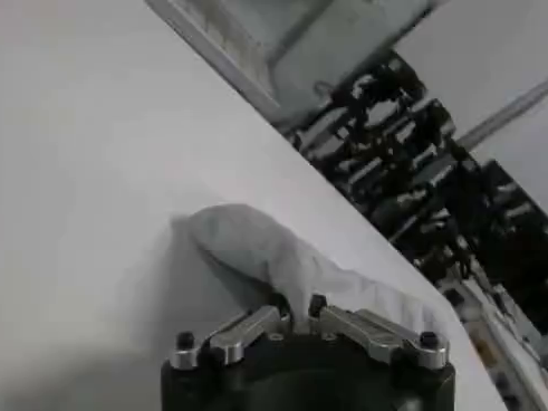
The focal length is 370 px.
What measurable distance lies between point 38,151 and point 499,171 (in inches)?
85.41

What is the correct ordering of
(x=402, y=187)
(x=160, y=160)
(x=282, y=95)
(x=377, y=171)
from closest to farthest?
(x=160, y=160) → (x=282, y=95) → (x=377, y=171) → (x=402, y=187)

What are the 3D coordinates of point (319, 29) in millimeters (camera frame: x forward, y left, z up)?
(1065, -132, 506)

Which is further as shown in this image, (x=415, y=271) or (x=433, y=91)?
(x=433, y=91)

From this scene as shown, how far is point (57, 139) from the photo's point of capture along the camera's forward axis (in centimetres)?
22.0

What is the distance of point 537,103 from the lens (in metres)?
1.78

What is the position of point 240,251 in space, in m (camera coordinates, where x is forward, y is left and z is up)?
(0.261, 0.024, -0.033)

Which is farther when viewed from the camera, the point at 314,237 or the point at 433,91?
the point at 433,91

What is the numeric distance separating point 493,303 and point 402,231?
0.94m

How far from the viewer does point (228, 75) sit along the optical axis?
34.83 inches

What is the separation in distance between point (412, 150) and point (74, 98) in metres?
1.21

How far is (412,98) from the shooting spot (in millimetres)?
1026

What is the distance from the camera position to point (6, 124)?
0.20 metres

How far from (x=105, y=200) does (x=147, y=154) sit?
7.3 centimetres

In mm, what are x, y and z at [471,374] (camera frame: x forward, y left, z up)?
(676, -367, -314)

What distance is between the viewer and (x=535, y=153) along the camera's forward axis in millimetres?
1980

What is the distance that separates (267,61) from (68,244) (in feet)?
3.69

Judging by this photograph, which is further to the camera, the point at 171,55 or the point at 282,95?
the point at 282,95

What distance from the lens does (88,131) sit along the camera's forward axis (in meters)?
0.25

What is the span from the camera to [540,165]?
6.704 ft

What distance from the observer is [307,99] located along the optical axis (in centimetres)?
89.0

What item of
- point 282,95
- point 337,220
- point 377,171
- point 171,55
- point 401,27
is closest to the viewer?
point 171,55

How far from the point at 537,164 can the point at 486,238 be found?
2.011 ft
